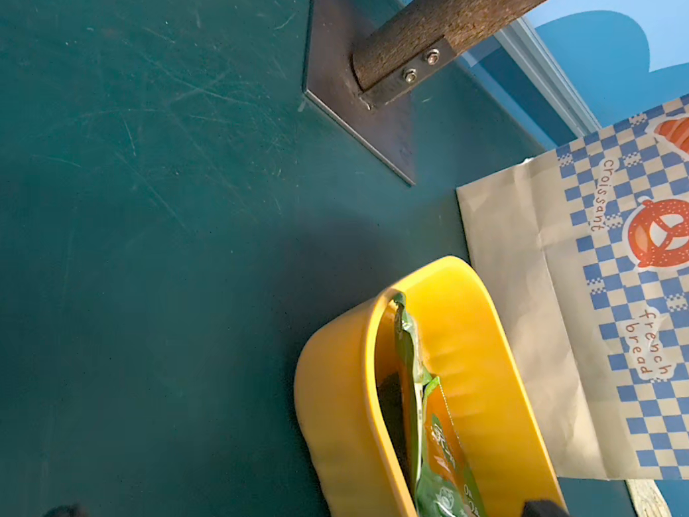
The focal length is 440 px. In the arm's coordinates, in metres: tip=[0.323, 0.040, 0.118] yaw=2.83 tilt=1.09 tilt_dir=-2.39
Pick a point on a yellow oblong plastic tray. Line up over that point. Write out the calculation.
Yellow oblong plastic tray: at (348, 360)
Spot straight below the gripper: (111, 487)
Offset right in the image ~ 0.078 m
Offset up in the image ~ 0.047 m
Image right, in the arm's axes = (cos(yaw), sin(yaw)) = (cos(2.83), sin(2.83)) = (-0.952, 0.307)
Image up, in the arm's axes = (-sin(yaw), cos(yaw)) = (-0.307, -0.952)
Move = offset right * image right + offset up * image up = 0.078 * (-0.952, 0.307) + 0.047 * (-0.307, -0.952) = (-0.089, -0.021) m
New position = tip + move = (0.323, 0.040) + (-0.089, -0.021) = (0.234, 0.019) m
Length of the move = sqrt((-0.089)**2 + (-0.021)**2) = 0.091 m
Lined up to begin with (within 0.02 m)? 0.091 >= 0.02, so no
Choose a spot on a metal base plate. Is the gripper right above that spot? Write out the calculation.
Metal base plate: at (339, 25)
Spot straight below the gripper: (111, 487)
Offset right in the image ~ 0.123 m
Offset up in the image ~ 0.311 m
Image right, in the arm's axes = (cos(yaw), sin(yaw)) = (cos(2.83), sin(2.83)) = (-0.952, 0.307)
Image up, in the arm's axes = (-sin(yaw), cos(yaw)) = (-0.307, -0.952)
Move = offset right * image right + offset up * image up = 0.123 * (-0.952, 0.307) + 0.311 * (-0.307, -0.952) = (-0.213, -0.258) m
New position = tip + move = (0.323, 0.040) + (-0.213, -0.258) = (0.110, -0.218) m
Length of the move = sqrt((-0.213)**2 + (-0.258)**2) = 0.335 m
Lined up (within 0.02 m)? 0.335 >= 0.02, so no
